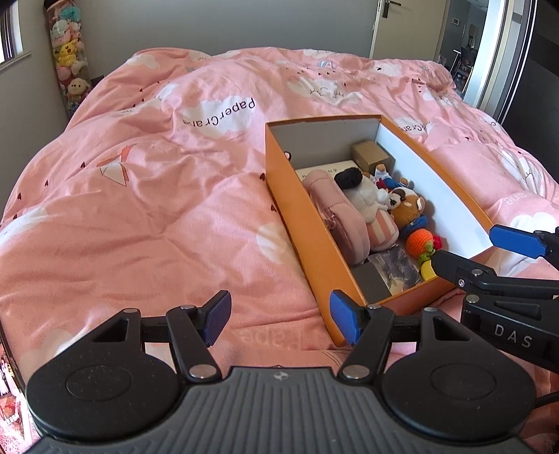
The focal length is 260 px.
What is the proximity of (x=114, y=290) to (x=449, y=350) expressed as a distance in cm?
27.2

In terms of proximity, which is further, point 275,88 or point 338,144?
point 275,88

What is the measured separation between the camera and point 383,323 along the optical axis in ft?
0.275

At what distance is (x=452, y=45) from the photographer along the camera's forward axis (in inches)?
79.88

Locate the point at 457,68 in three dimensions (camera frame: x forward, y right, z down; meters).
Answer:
(2.206, 2.186, -2.069)

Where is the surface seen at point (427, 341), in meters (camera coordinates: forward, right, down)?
(0.068, 0.046, 0.034)

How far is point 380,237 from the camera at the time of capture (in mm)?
306

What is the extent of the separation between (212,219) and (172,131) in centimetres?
26.8

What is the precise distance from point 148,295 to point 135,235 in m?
0.102

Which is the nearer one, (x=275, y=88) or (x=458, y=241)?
(x=458, y=241)

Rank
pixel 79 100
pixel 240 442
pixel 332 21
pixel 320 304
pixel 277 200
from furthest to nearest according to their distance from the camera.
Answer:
pixel 332 21 > pixel 79 100 > pixel 277 200 > pixel 320 304 > pixel 240 442

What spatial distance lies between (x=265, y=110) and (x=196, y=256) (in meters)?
0.347

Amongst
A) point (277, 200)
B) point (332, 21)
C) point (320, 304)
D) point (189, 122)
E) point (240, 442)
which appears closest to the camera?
point (240, 442)

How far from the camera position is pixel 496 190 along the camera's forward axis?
313 mm

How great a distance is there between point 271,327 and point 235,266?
0.086 m

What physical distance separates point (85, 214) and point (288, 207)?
0.265 m

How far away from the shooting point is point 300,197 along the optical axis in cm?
26.3

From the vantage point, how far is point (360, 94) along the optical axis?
66.7 cm

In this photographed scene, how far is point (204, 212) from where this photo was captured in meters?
0.354

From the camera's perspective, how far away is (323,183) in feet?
1.000

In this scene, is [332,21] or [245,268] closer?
[245,268]

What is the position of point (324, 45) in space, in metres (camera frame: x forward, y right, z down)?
(1.437, 0.284, -1.299)

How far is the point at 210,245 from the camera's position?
12.68 inches
